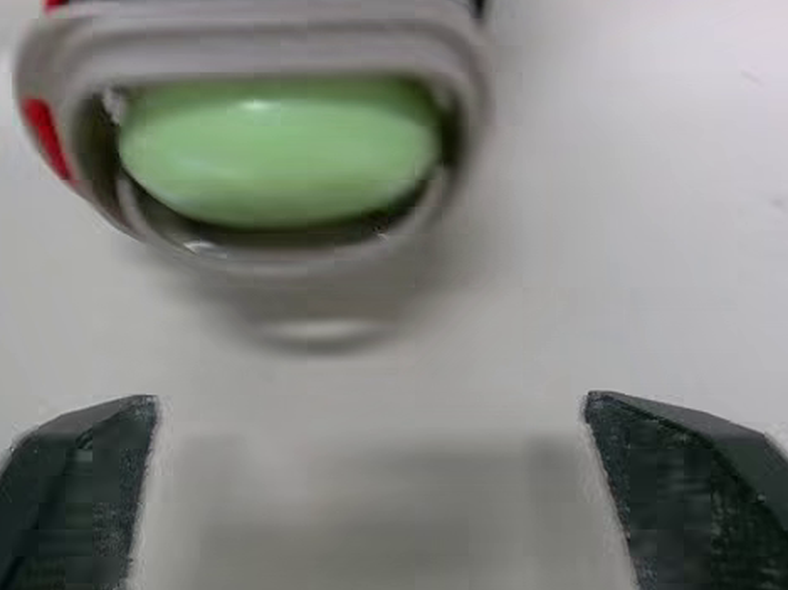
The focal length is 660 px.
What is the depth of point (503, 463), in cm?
11.3
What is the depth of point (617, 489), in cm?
9.2
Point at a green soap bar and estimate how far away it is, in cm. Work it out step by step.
Position in the image: (242, 153)
Edge pixels: (121, 157), (439, 149)
Size in the image = √((439 - 121)² + (157 - 149)²) = 318 px
Physical size ≈ 4.4 cm
Distance = focal length × physical size / size in the image = 660 × 4.4 / 318 = 9.1 cm
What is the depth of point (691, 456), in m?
0.075
